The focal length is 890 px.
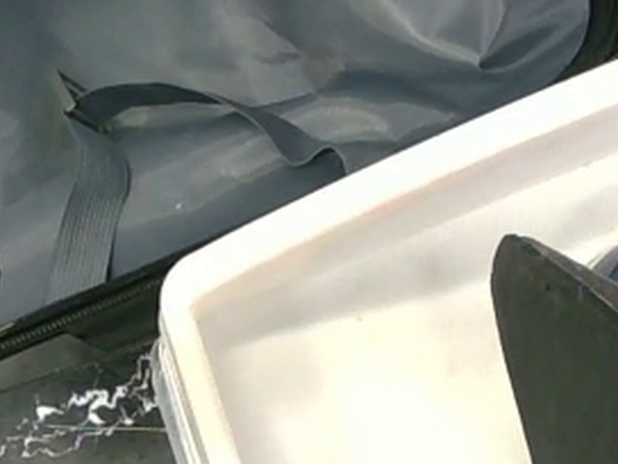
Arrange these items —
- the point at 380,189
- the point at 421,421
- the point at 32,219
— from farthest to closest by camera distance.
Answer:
1. the point at 32,219
2. the point at 421,421
3. the point at 380,189

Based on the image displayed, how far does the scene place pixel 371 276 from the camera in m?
0.217

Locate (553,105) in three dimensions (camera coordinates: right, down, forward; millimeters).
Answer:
(50, -26, 186)

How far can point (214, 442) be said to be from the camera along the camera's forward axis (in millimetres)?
195

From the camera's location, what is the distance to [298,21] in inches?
17.51

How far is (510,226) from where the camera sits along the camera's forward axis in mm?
224

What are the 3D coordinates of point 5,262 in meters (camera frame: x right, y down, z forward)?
(-0.121, 0.012, 0.351)

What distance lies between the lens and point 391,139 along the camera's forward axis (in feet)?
1.301

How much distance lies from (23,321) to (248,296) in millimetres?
129

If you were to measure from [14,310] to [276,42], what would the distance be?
0.183 meters

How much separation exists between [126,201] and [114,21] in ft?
0.379

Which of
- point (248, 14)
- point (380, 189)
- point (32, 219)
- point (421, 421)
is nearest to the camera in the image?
point (380, 189)

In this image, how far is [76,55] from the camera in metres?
0.429

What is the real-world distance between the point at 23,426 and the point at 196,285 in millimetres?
243

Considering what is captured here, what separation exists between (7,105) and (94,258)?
0.103 meters

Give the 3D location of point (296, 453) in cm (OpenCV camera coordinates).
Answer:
(-0.3, 5.1, 21.1)

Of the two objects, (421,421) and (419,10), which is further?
(419,10)

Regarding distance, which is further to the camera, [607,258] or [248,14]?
[248,14]

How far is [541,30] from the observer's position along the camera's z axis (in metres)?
0.407

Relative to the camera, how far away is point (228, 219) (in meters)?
0.364

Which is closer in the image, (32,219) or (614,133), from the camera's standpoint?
(614,133)

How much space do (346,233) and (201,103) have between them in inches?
8.92

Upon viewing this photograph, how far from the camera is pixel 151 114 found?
407 millimetres
